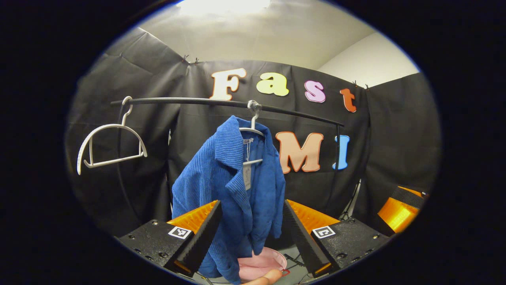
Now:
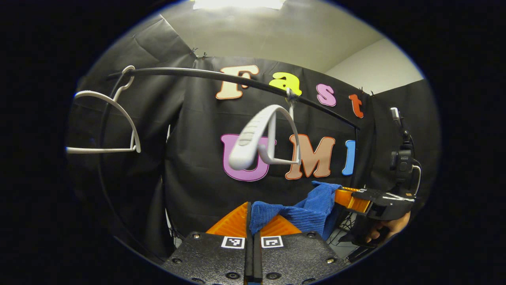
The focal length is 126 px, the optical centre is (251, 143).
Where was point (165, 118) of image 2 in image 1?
[165, 124]
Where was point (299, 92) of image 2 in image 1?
[285, 92]
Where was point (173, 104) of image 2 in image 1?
[171, 111]
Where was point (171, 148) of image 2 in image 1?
[173, 149]
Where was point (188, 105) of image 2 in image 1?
[184, 110]
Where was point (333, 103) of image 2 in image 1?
[322, 99]
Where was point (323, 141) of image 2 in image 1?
[310, 137]
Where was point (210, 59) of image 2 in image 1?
[202, 65]
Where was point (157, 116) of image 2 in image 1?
[159, 123]
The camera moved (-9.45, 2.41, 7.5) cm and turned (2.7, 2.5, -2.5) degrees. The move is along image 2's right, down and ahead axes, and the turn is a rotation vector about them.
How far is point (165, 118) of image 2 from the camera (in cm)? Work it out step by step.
In image 1: (165, 124)
Lens distortion: too large to triangulate
Depth by eye ≈ 54.9 cm
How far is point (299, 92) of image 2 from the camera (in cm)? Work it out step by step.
In image 1: (285, 92)
Lens distortion: too large to triangulate
Depth by eye ≈ 75.3 cm
